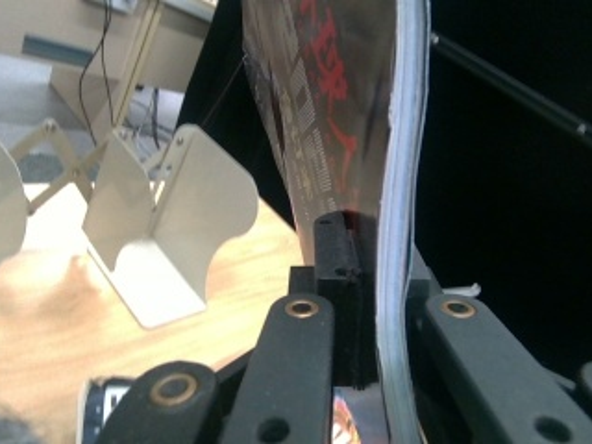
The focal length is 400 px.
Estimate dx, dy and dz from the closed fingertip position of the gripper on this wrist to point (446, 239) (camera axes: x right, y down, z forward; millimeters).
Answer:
(461, 48, 1130)

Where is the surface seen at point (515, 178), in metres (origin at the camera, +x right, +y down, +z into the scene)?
(0.616, -0.122, 1.096)

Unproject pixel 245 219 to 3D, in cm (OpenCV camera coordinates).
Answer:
(-5.5, -0.3, 44.5)

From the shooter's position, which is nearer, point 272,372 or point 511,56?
point 272,372

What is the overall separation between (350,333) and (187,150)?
0.444 meters

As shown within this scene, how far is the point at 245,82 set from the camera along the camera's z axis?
5.322 ft

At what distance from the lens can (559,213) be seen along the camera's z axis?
104.5cm

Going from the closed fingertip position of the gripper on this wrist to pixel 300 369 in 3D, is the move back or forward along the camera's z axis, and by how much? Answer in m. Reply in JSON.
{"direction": "back", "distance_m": 0.056}

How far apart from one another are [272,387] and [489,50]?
1.263m

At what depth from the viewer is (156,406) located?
53 mm

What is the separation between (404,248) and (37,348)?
39.3 centimetres

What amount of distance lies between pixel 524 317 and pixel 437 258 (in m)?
0.298

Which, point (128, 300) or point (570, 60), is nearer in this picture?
point (128, 300)

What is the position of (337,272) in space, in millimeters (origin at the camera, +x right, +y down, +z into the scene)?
(9, 10, 82)

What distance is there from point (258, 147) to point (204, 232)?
140.3cm

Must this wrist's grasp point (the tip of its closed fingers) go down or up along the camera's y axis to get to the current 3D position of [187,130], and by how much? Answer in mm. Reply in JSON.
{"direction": "up", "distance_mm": 114}

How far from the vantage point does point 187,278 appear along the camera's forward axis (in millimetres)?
508

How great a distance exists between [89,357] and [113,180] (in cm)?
17.3

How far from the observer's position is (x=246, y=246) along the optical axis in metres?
0.643

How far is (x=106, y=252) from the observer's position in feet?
1.456

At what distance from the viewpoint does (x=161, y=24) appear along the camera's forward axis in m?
1.621

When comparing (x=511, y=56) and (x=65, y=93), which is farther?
(x=65, y=93)

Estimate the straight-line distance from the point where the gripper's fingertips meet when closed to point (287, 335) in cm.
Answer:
5.2

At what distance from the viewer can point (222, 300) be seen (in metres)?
0.520

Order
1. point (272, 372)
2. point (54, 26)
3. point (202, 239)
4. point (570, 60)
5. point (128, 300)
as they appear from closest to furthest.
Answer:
1. point (272, 372)
2. point (128, 300)
3. point (202, 239)
4. point (570, 60)
5. point (54, 26)

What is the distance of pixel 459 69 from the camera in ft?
3.745

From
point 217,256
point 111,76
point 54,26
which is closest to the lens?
point 217,256
